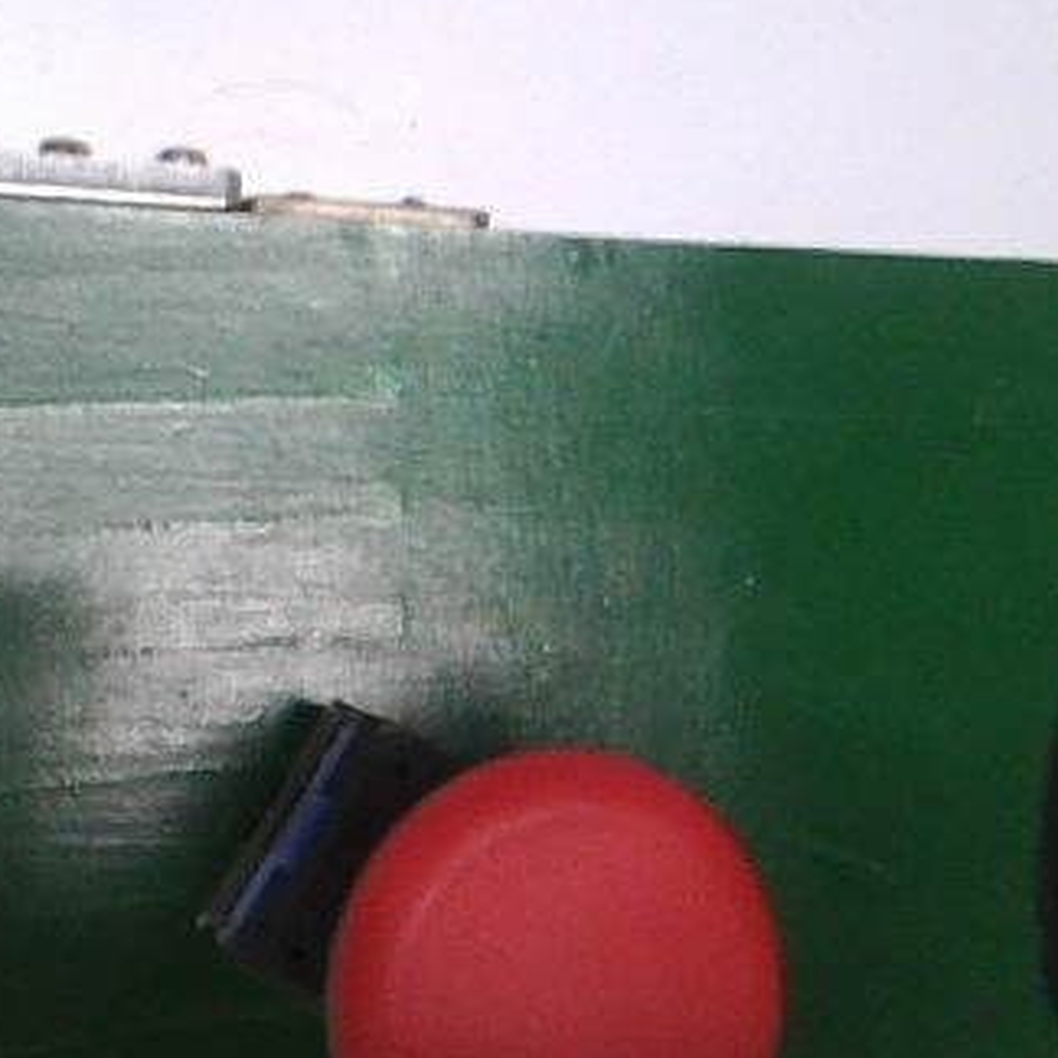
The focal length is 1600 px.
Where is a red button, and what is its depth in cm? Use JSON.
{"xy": [556, 994], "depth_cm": 13.9}
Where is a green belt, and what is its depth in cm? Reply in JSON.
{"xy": [801, 484], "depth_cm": 21.9}
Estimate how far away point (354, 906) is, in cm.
14.4
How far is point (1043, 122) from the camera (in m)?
0.32
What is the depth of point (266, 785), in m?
0.20
